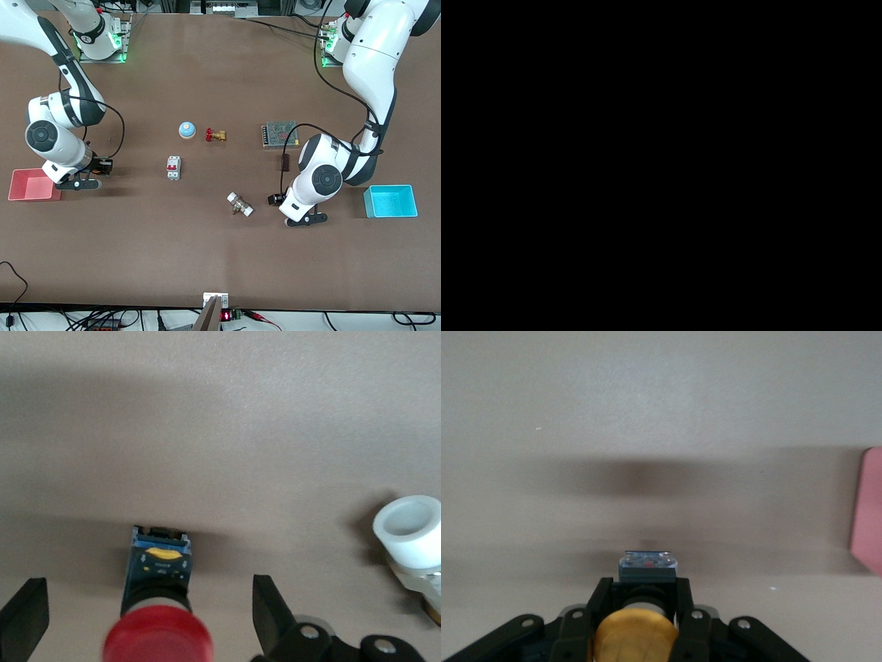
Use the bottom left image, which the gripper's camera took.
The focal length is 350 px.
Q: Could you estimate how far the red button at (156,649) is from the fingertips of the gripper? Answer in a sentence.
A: The Euclidean distance from the gripper fingertips to the red button at (156,649) is 2.0 in.
